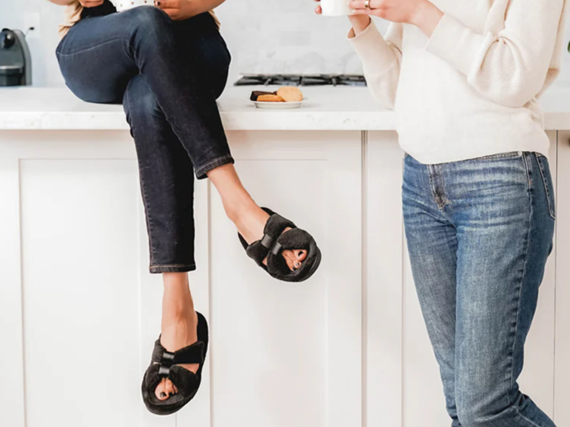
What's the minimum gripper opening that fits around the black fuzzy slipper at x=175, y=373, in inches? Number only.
4.9

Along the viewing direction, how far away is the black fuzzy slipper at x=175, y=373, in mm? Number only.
2714

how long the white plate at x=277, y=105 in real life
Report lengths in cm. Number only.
11.5

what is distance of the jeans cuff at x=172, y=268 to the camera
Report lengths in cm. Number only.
270.8

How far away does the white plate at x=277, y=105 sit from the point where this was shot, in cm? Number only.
286.2

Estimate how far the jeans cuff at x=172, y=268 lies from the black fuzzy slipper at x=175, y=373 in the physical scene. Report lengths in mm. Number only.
233

